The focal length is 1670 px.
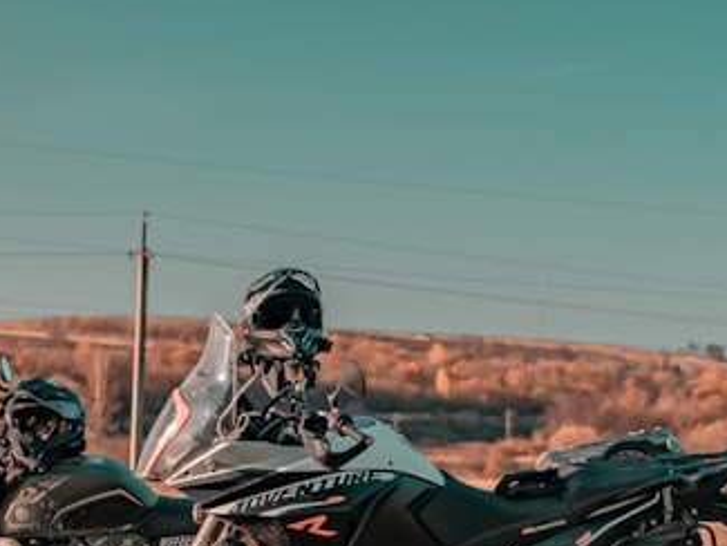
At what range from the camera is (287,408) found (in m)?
7.47

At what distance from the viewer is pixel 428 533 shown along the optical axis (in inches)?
288

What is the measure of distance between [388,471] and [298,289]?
991mm

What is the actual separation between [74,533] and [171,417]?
0.98 m

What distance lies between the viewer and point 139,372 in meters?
25.1

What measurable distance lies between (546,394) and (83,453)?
59502mm

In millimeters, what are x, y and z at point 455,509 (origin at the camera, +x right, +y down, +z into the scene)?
(407, 1048, 7344)

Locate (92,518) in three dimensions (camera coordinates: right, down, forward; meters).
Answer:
(-1.33, 1.21, 8.26)

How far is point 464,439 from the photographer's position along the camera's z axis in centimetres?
5871

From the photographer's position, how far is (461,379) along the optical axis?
71796 mm

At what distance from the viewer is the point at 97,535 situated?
8300mm

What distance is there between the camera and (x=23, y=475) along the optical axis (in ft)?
27.8

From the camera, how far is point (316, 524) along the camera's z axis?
7.28 metres

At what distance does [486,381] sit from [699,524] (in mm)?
63925

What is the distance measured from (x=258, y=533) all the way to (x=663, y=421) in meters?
50.2

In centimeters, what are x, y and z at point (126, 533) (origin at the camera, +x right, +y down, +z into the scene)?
(-117, 130, 828)

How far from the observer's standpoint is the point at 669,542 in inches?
293
